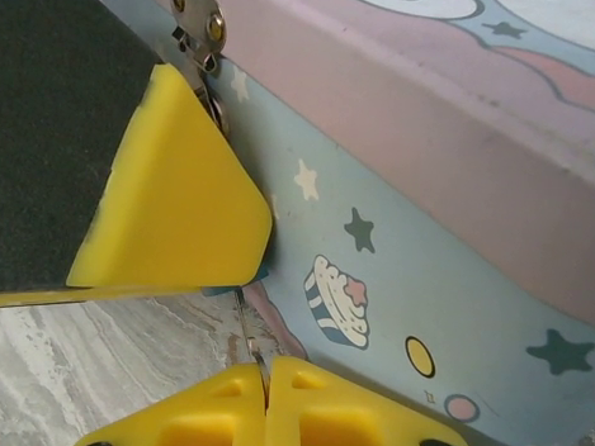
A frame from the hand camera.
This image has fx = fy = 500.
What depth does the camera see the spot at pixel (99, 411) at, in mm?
The camera is 166mm from the spot at pixel (99, 411).
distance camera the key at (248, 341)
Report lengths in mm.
Looks like 168mm.
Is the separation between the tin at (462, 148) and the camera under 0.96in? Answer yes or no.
no
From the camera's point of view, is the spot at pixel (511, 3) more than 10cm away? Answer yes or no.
no
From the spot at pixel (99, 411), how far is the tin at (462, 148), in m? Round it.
Looks like 0.16m.
